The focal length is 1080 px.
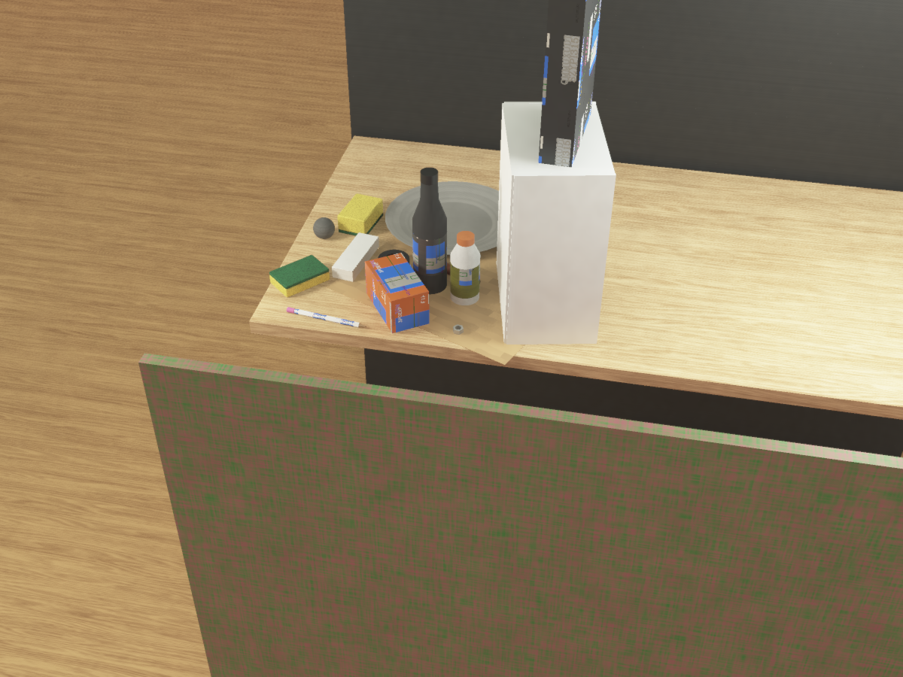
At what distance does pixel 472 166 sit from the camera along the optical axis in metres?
2.270

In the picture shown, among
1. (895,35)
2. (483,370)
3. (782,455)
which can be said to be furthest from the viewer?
(483,370)

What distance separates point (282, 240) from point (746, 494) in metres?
2.236

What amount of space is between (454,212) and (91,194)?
6.249 feet

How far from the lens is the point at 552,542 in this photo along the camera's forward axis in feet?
5.015

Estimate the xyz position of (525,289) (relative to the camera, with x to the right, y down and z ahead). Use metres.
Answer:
(0.119, -0.078, 1.737)

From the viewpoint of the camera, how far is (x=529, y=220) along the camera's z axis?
165.5 cm

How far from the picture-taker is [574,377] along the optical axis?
269.4 centimetres

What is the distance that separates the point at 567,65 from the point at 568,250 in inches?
11.72

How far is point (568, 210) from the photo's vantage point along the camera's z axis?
164.6 centimetres

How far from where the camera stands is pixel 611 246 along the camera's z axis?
2.039 metres

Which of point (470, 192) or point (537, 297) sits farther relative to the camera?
point (470, 192)

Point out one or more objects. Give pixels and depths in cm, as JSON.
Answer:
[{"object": "block", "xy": [355, 256], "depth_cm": 196.6}, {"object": "ball", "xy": [323, 228], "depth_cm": 202.5}]

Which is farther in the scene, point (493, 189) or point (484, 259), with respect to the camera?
point (493, 189)

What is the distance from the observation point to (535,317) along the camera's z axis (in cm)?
177.3

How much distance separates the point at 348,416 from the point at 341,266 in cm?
54.5

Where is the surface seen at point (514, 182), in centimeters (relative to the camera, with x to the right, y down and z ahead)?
(9.4, -23.3, 161.2)

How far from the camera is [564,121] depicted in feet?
5.190
